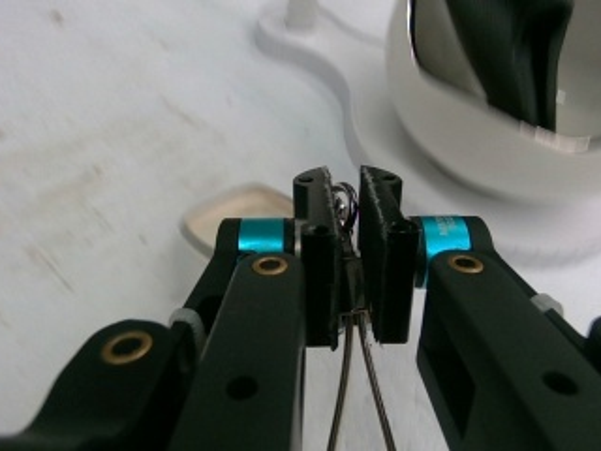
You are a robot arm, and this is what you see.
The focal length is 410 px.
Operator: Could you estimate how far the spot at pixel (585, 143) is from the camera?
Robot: Approximately 13.7 centimeters.
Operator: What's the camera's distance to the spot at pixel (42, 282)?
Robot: Approximately 15.8 centimeters.
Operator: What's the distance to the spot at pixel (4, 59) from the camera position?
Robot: Approximately 23.7 centimeters.
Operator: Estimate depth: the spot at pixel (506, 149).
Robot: Approximately 14.9 centimeters.
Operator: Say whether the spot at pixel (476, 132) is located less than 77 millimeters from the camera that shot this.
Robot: Nope.
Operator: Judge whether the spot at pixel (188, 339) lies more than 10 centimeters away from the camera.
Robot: Nope.
